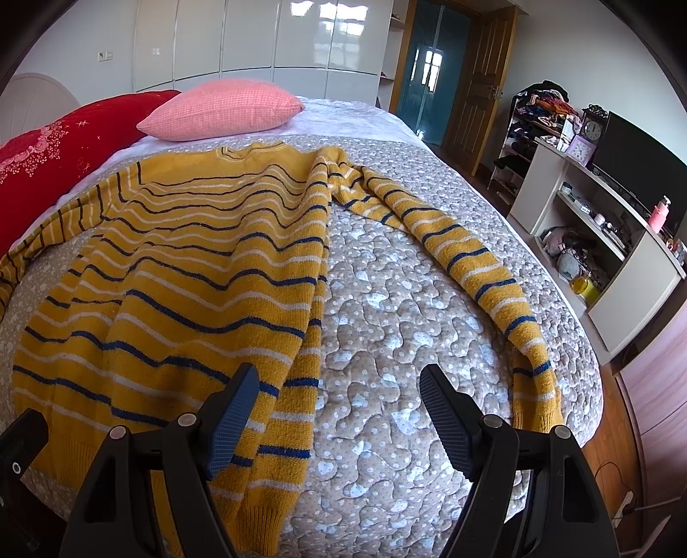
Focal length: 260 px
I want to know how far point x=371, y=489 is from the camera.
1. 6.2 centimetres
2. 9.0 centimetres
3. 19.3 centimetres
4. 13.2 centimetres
4.
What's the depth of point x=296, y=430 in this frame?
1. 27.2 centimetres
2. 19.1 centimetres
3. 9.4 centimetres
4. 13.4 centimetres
4.
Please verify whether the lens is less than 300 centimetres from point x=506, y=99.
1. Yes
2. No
1.
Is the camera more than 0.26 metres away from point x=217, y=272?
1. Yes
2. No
2.
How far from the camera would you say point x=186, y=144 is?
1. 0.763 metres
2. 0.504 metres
2.
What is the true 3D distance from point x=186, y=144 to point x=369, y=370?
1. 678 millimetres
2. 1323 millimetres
1.
